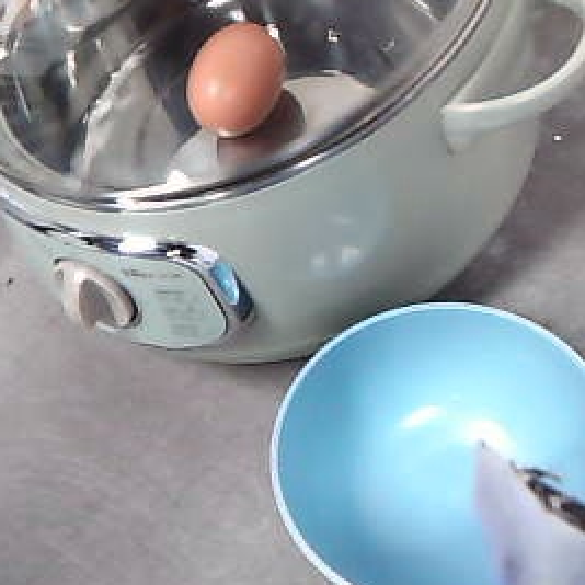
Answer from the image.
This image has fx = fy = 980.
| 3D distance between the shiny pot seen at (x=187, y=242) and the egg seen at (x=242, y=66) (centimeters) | 11.9 |
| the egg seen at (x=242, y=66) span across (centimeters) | 4.3 |
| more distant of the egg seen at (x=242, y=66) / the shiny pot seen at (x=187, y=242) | egg |
